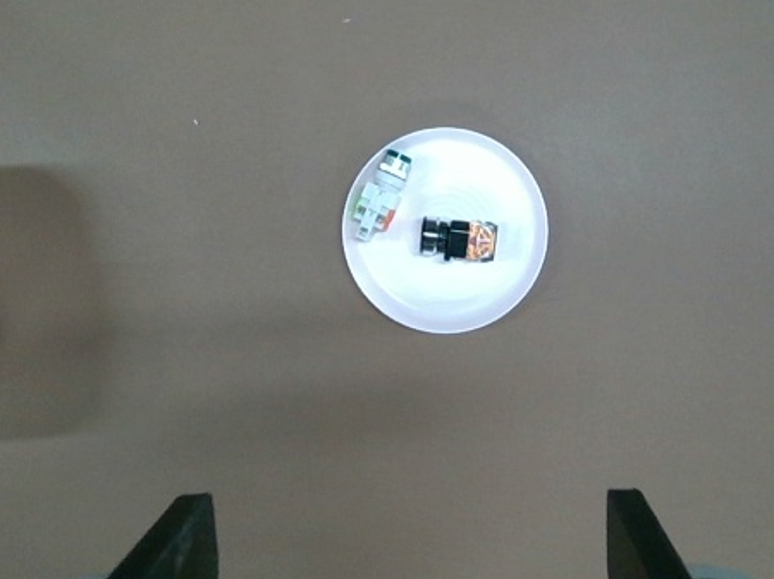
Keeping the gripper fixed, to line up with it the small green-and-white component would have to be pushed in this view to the right.
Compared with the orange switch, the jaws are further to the left in the image.
